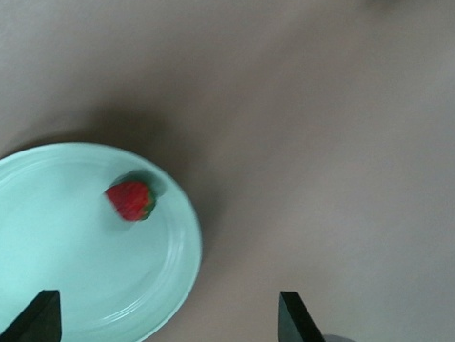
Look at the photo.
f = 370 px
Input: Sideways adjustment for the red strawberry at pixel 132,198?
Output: left 3.5 centimetres
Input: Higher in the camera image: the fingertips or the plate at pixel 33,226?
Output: the plate at pixel 33,226
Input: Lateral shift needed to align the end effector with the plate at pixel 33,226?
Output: left 11.4 centimetres
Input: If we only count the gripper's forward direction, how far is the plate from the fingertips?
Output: about 12.0 centimetres
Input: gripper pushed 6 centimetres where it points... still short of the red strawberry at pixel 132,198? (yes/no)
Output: yes
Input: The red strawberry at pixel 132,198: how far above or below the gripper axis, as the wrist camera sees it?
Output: up 2.4 centimetres
